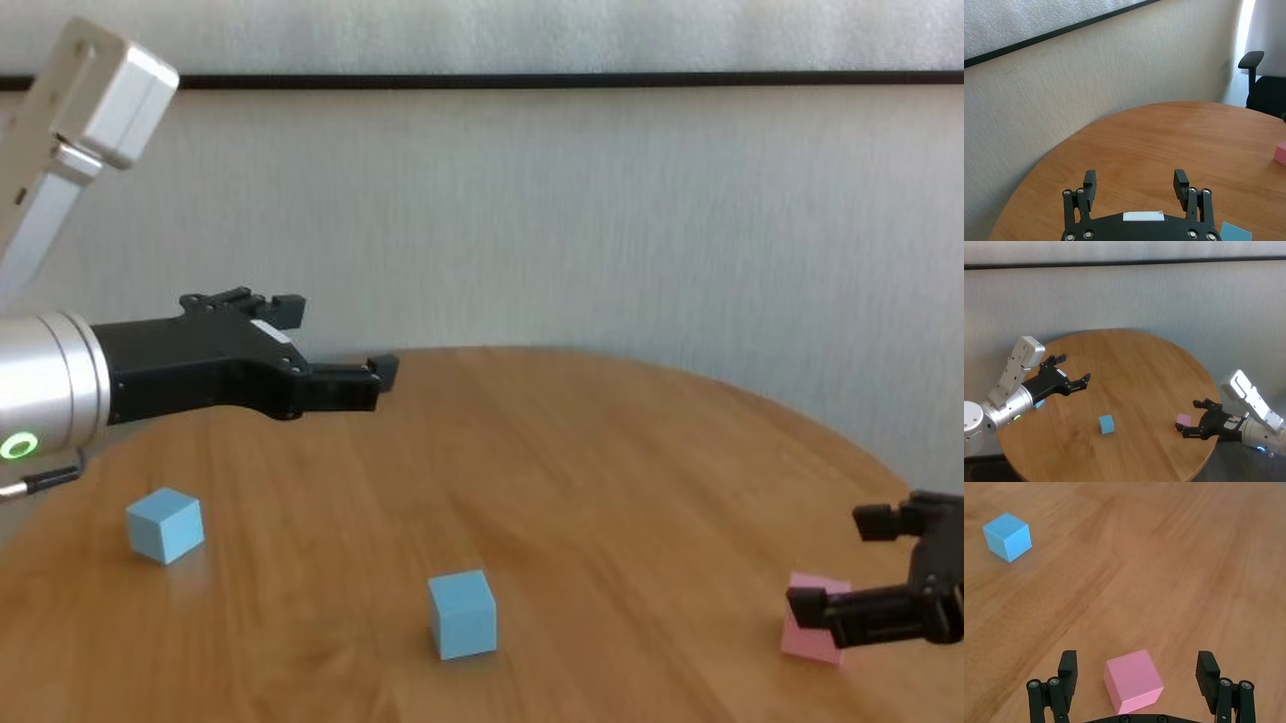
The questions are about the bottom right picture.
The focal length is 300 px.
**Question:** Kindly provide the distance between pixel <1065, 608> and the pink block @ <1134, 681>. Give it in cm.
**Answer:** Somewhere around 9.9 centimetres.

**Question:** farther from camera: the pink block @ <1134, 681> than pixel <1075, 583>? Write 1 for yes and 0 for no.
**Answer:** 0

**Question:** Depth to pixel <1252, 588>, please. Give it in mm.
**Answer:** 303 millimetres from the camera.

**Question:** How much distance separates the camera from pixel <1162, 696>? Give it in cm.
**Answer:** Somewhere near 22.6 centimetres.

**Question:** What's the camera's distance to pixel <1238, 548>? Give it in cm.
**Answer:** Estimated at 34.0 centimetres.

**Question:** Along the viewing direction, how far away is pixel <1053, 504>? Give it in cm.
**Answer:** About 35.3 centimetres.

